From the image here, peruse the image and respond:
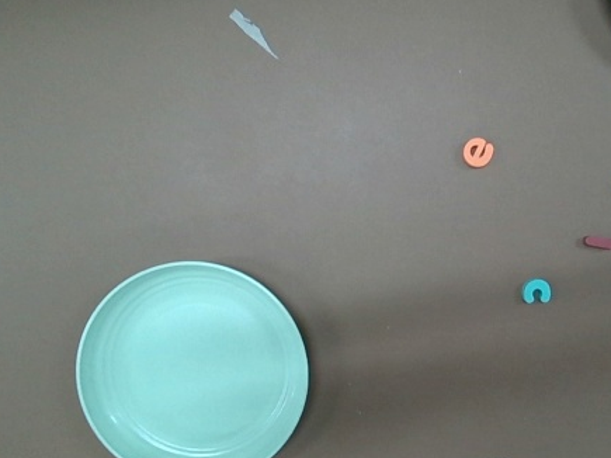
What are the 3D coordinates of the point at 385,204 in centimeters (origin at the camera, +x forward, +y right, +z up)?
(48.0, 7.1, 2.1)

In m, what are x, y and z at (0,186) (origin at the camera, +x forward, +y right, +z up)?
(0.498, -0.262, 0.036)

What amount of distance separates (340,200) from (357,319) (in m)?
0.108

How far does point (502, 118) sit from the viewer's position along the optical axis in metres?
0.473

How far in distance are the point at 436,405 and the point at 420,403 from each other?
1.4 centimetres

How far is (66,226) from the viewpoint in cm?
49.6

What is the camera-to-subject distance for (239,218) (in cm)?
48.8

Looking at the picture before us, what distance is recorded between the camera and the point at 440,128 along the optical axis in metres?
0.476

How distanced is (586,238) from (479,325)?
124mm

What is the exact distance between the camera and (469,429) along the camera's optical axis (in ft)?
1.575

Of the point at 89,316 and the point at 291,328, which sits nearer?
the point at 291,328

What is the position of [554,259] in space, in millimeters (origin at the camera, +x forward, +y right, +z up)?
(473, 225, -27)

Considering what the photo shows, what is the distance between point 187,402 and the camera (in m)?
0.487

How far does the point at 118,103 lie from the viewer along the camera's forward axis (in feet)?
1.611

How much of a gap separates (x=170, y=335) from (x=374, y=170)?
23.0 centimetres

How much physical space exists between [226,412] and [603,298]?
14.08 inches

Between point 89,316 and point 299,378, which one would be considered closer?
point 299,378

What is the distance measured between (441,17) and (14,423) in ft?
1.715

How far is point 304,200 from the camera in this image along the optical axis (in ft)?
1.588

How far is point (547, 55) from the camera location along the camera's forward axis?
0.470 meters
